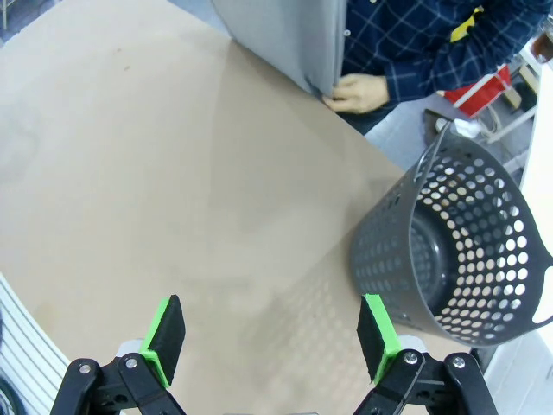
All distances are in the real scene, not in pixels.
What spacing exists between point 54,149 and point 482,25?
74.9cm

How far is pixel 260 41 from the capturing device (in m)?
0.474

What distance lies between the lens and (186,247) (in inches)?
16.91

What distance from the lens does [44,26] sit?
47.8 cm

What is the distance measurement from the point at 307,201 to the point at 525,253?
0.351 meters

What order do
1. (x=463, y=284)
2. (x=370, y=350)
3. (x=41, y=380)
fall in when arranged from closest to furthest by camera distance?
(x=370, y=350), (x=41, y=380), (x=463, y=284)

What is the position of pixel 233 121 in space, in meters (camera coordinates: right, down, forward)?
(-0.069, -0.156, 0.495)

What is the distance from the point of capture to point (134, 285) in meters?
0.401

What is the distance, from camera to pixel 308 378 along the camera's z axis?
1.359 feet

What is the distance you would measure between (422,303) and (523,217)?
0.813 feet

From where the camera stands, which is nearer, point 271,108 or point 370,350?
point 370,350

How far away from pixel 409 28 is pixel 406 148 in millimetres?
1393

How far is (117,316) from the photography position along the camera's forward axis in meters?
0.385

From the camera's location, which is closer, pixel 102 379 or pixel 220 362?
pixel 102 379

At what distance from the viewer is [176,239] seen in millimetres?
430

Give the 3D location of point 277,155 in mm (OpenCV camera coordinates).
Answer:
(3, -98, 494)

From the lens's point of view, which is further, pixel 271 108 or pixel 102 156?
pixel 271 108

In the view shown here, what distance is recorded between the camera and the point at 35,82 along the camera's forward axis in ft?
1.456

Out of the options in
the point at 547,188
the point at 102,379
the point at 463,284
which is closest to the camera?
the point at 102,379

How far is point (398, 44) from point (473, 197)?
0.971 ft

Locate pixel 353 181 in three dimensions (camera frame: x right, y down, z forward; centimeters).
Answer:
(12.9, -5.8, 50.9)

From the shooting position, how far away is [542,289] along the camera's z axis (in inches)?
12.18

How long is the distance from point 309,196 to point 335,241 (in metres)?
0.080
